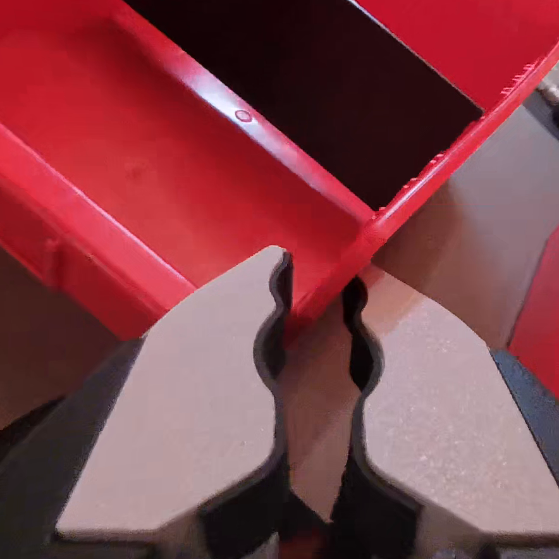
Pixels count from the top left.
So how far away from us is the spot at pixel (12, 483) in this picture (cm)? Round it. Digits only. 7
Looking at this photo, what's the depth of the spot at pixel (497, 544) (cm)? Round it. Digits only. 6
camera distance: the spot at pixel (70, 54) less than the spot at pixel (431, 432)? No
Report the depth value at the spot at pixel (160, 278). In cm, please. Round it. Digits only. 13
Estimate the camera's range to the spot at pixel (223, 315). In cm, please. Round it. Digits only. 10
